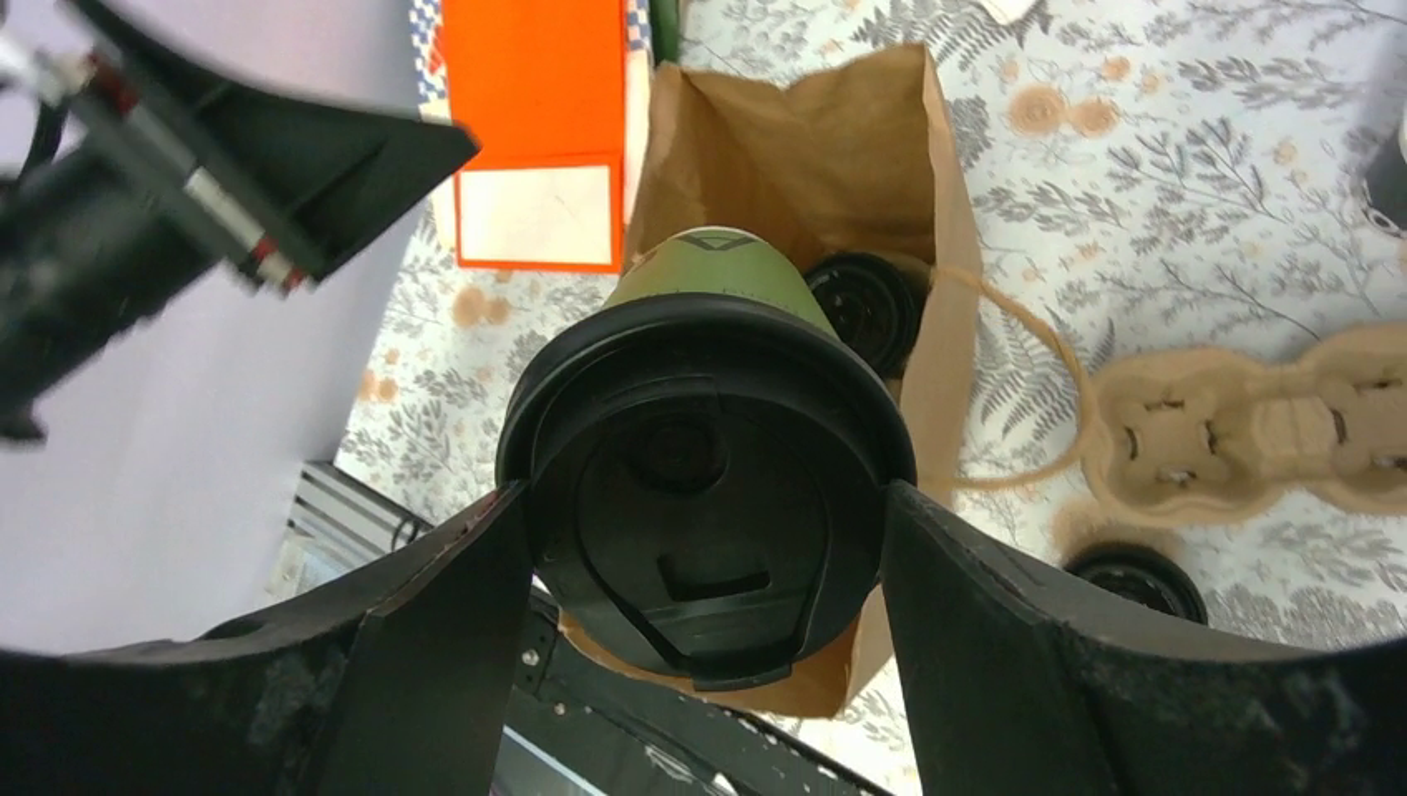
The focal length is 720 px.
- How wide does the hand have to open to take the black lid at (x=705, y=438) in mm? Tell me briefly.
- 76 millimetres
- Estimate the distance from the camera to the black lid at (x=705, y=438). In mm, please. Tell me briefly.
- Roughly 130 millimetres.
